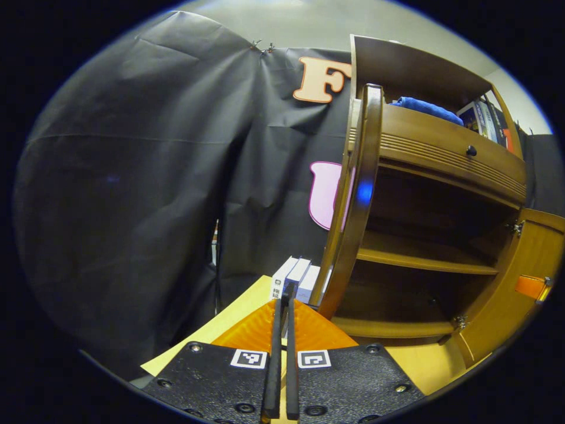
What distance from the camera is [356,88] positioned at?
0.329 m

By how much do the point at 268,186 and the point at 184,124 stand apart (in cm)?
39.8

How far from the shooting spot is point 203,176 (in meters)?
0.512

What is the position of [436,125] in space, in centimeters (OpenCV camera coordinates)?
(31.1, -20.2, 24.7)

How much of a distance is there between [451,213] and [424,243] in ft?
0.596

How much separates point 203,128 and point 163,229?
1.145ft

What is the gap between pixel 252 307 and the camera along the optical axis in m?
0.594

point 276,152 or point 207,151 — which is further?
point 276,152

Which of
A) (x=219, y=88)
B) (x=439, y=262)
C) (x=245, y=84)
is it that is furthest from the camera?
(x=245, y=84)

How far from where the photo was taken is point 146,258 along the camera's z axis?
1.384 ft

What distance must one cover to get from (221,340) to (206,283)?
0.750 m

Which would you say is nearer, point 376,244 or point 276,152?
point 376,244

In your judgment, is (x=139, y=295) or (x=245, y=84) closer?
(x=139, y=295)

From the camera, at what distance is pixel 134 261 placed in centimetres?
39.1

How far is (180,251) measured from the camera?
0.522m

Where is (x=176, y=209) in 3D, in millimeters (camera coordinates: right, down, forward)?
(-298, -9, 469)

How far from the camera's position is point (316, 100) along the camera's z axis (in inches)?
25.54

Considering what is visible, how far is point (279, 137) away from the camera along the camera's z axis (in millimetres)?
687

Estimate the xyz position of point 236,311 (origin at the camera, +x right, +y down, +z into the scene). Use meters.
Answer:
(-0.165, 0.391, 0.560)

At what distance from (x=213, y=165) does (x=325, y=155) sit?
0.414m

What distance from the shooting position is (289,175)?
0.722 m

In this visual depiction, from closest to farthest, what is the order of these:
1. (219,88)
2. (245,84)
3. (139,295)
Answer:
1. (139,295)
2. (219,88)
3. (245,84)

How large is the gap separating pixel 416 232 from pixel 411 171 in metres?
0.403
